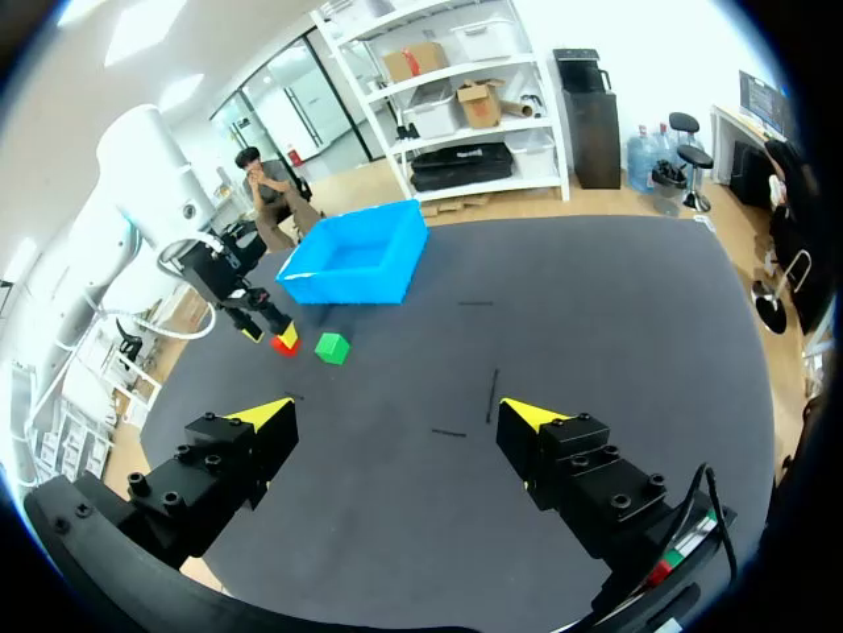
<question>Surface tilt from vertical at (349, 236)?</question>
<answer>4°</answer>
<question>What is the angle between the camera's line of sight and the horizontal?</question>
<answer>47°</answer>
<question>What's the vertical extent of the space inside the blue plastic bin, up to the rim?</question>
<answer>70 mm</answer>
